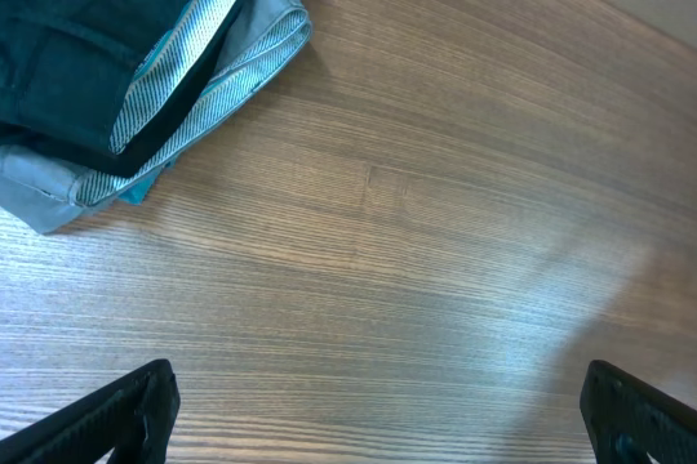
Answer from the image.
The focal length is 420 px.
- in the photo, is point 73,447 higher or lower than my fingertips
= lower
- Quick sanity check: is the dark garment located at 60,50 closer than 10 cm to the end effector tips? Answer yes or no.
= no
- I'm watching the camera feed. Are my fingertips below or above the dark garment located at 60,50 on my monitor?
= below
